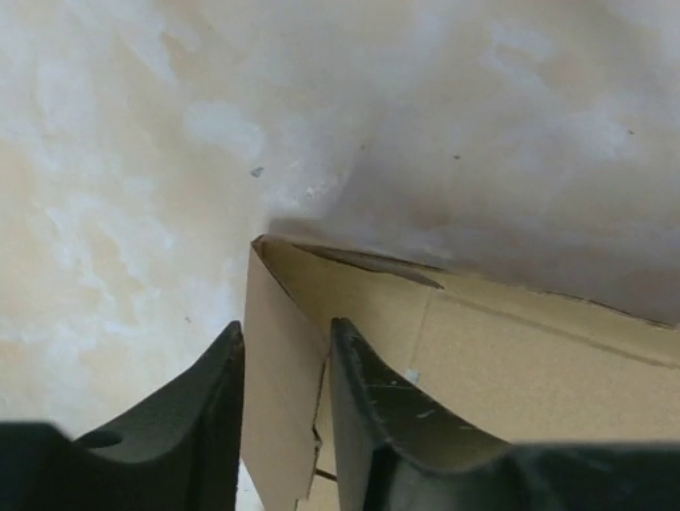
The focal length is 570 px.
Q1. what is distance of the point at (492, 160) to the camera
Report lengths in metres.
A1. 0.145

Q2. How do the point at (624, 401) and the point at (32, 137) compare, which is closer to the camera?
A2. point at (624, 401)

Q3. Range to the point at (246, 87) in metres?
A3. 0.154

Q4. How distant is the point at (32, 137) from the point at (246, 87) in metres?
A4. 0.083

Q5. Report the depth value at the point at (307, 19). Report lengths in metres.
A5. 0.142

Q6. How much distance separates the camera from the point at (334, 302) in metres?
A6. 0.170

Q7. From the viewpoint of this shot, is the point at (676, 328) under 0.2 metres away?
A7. Yes

